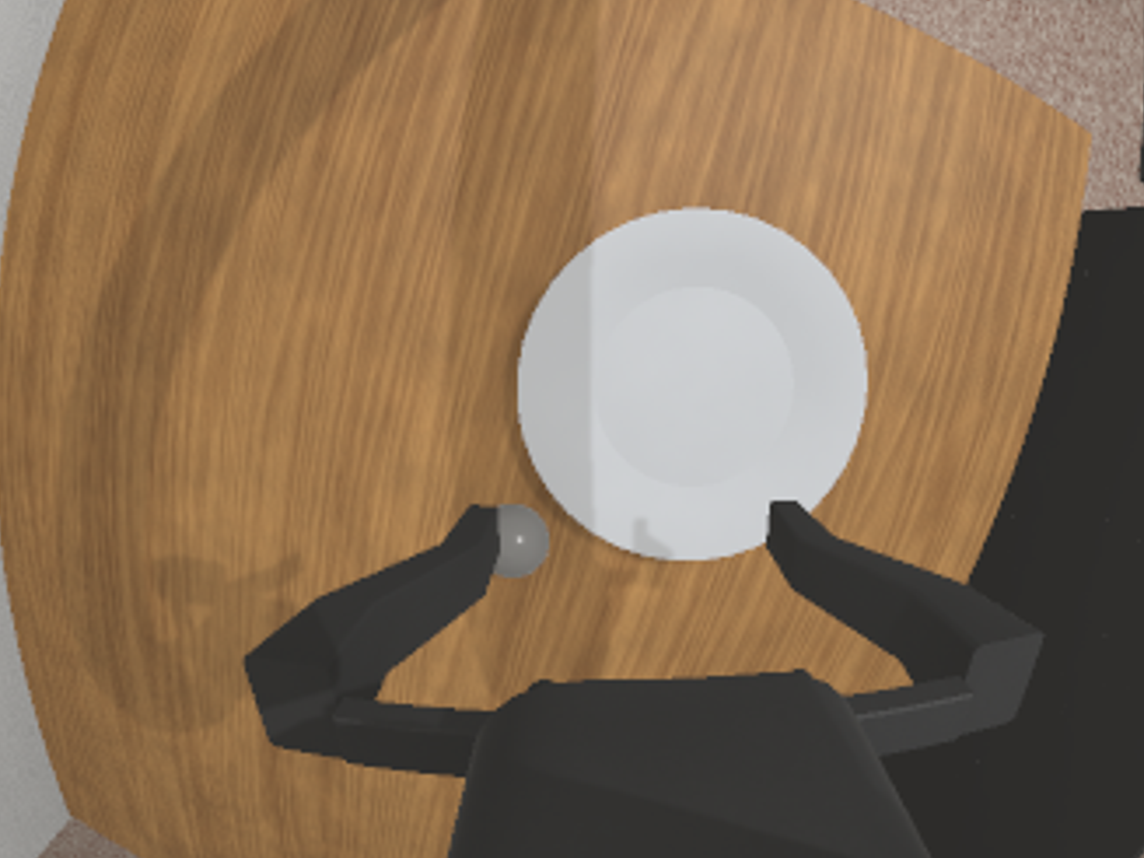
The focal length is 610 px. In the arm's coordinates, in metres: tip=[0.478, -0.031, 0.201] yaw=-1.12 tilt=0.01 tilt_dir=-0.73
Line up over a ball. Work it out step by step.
Ball: at (519, 541)
Spot straight below the gripper: (605, 369)
Gap right in the image: about -0.063 m
Gap up in the image: about -0.115 m
Image right, in the arm's axes = (cos(yaw), sin(yaw)) = (cos(-1.12), sin(-1.12)) = (0.436, -0.900)
Image up, in the arm's axes = (-sin(yaw), cos(yaw)) = (0.900, 0.436)
Move = gap right * image right + gap up * image up = -0.063 * (0.436, -0.900) + (-0.115) * (0.900, 0.436) = (-0.131, 0.007) m
Target = tip + move = (0.478, -0.031) + (-0.131, 0.007) = (0.347, -0.024) m
Length of the move = sqrt((-0.131)^2 + 0.007^2) = 0.131 m
Lined up already (within 0.02 m)? 0.131 >= 0.02, so no
